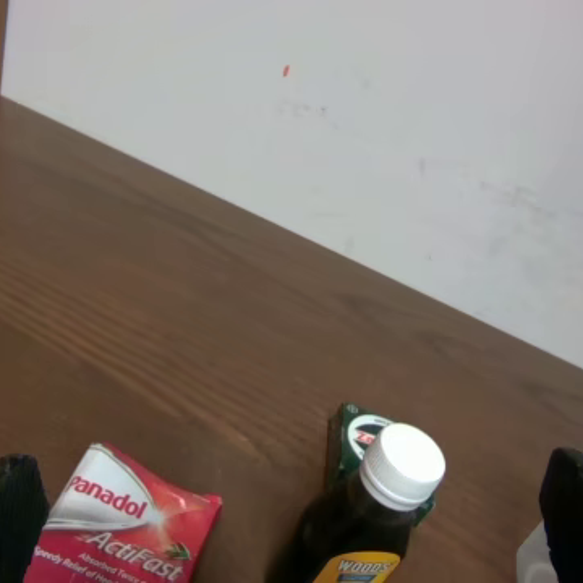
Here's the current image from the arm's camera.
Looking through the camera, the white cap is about 20.4cm away.
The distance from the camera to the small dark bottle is 21.7cm.
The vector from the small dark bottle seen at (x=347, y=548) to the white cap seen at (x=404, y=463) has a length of 4.6cm.
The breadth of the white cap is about 2.9cm.
